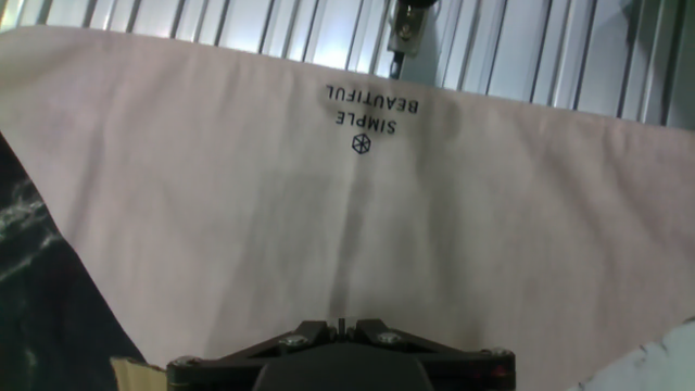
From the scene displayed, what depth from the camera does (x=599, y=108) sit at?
1.415 feet

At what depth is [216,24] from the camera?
43.6cm

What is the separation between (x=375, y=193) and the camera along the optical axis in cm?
42.0

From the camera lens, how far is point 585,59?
435mm

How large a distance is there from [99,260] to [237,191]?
12.8 centimetres

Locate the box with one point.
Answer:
[133,375]

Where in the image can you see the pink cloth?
(348,217)

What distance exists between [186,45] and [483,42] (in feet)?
0.855

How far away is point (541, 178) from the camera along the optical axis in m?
0.422

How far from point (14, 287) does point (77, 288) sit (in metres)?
0.053

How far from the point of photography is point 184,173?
0.420 m

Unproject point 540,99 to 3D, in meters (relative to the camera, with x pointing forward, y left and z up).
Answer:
(0.431, -0.166, 0.081)

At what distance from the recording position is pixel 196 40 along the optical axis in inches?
17.09

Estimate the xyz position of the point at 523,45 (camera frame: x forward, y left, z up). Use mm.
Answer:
(436, -153, 129)

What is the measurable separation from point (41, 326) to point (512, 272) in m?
0.396

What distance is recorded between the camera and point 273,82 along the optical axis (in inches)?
16.80
